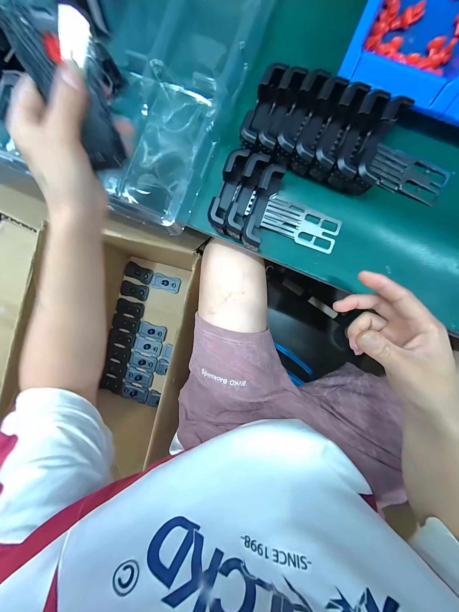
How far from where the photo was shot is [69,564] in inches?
5.92

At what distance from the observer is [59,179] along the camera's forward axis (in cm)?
19.8

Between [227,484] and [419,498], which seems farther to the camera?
[419,498]

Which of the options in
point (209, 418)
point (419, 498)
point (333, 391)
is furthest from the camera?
point (333, 391)

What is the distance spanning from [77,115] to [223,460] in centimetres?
38.2

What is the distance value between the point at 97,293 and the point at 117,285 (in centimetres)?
68.2

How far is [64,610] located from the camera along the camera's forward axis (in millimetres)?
135

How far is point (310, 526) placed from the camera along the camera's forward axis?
252mm

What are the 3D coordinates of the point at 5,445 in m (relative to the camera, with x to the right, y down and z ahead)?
(-0.221, 0.138, 0.216)

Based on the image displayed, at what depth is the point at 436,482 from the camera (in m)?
0.242

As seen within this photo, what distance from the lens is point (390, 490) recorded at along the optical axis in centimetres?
35.5

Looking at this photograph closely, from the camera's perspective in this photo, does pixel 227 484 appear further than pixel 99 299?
No

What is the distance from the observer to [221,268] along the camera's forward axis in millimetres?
324

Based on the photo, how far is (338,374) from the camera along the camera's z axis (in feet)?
1.726

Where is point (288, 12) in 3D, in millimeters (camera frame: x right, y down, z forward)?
(79, -395, 295)

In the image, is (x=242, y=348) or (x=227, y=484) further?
(x=242, y=348)

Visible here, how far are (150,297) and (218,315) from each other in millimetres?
600

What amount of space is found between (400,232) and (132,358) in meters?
0.898

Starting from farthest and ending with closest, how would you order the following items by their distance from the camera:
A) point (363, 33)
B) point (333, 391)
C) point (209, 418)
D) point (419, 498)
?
point (333, 391)
point (209, 418)
point (419, 498)
point (363, 33)

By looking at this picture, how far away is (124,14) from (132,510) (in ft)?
1.957

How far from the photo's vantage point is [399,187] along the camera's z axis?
0.267 meters

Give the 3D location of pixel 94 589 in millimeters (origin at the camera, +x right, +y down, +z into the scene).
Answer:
(-90, 190, 147)

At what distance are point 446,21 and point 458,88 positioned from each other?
0.125 metres
